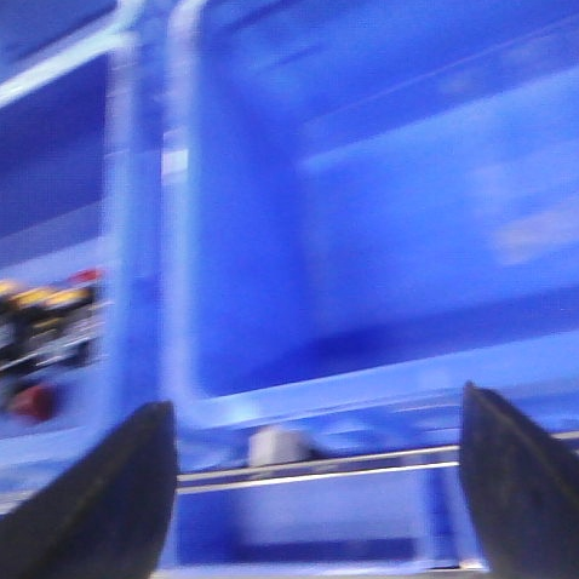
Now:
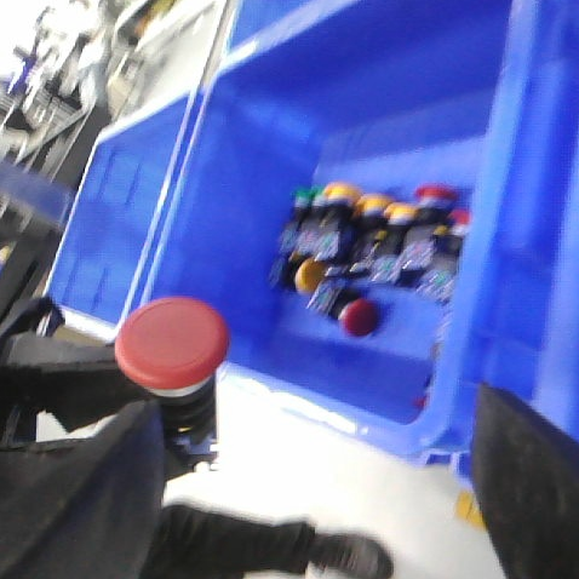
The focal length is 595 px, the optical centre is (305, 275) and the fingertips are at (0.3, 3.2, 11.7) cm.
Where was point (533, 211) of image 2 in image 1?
[150, 251]
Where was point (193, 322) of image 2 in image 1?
out of view
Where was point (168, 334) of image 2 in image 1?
out of view
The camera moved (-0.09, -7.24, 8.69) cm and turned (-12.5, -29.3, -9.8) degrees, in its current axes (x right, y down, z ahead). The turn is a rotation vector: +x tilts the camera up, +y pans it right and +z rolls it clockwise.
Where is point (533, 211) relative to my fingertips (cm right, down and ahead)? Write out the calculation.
Match in image 1: (150, 251)
Lens distortion: small
With the camera's turn undone = (150, 251) rotated by (12.5, 29.3, 9.8) degrees = (480, 115)
Disparity in y = 115 − 211 = -96 px
Pixels from centre = 115 − 275 = -160 px
Depth = (focal length × move down − pixels from centre × move ahead) / disparity = (595 × (-7.24) − (-160) × 8.69) / (-96) = (-4307.8 − (-1390.4)) / (-96) = -2917.4 / (-96) = 30.4 cm
Right of the camera = (x − centre x) × depth / focal length = (533 − 305) × 30.4 / 595 = 11.6 cm
Down from the camera = (y − centre y) × depth / focal length = (211 − 275) × 30.4 / 595 = -3.3 cm
From the fingertips = (right, down, depth) − fingertips = (11.6, -3.3, 30.4) − (0.3, 3.2, 11.7) = (11.3, -6.5, 18.7) cm
Between the fingers? no
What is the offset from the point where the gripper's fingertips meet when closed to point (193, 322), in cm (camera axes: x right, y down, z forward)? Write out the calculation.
Match in image 1: out of view, so can't triangulate
Depth ≈ 21.6 cm
Right of the camera = (x − centre x) × depth / focal length = (193 − 305) × 21.6 / 595 = -4.1 cm
Down from the camera = (y − centre y) × depth / focal length = (322 − 275) × 21.6 / 595 = 1.7 cm
From the fingertips = (right, down, depth) − fingertips = (-4.1, 1.7, 21.6) − (0.3, 3.2, 11.7) = (-4.4, -1.5, 9.9) cm
Between the fingers? no
